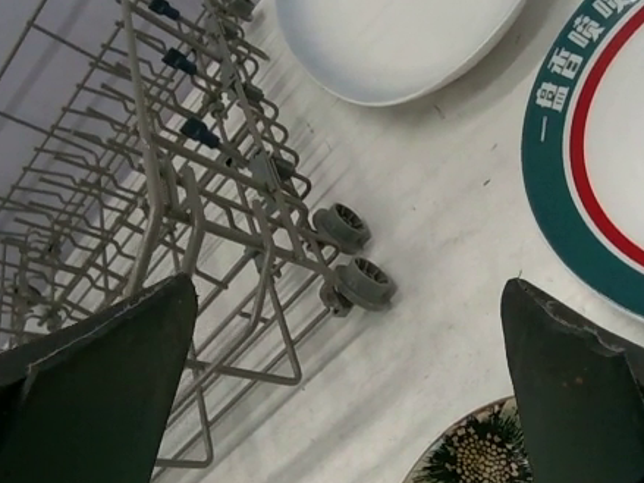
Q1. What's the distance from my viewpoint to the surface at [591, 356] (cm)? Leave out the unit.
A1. 9.1

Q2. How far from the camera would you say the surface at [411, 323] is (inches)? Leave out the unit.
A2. 12.7

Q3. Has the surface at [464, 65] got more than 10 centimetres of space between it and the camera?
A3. Yes

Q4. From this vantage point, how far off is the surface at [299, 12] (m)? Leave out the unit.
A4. 0.491

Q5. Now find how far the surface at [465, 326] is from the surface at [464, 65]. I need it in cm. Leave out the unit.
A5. 14.0

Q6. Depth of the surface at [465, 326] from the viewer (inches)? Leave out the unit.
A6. 11.6

